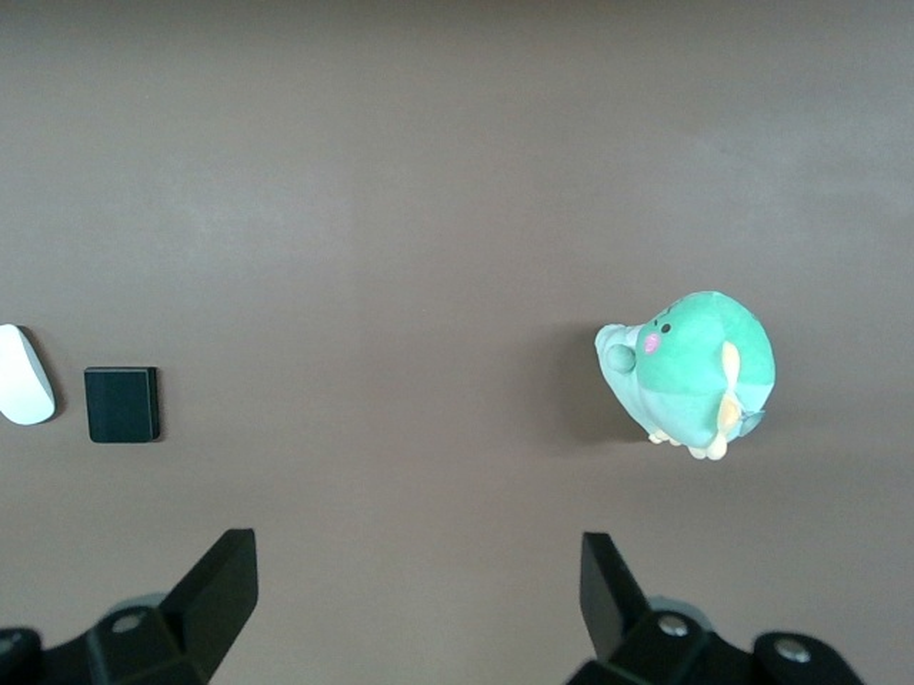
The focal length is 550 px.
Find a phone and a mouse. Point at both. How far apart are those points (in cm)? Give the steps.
Phone: pixel (123, 404), depth ~ 60.5 cm
Mouse: pixel (22, 374), depth ~ 60.5 cm
Difference in the image plane ~ 11.8 cm
Depth difference = 60.5 - 60.5 = 0.0 cm
Distance = sqrt(difference in the image plane**2 + depth difference**2) = sqrt(11.8**2 + 0.0**2) = 11.8 cm
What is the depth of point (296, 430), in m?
0.615
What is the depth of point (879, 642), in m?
0.613
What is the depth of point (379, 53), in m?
0.570
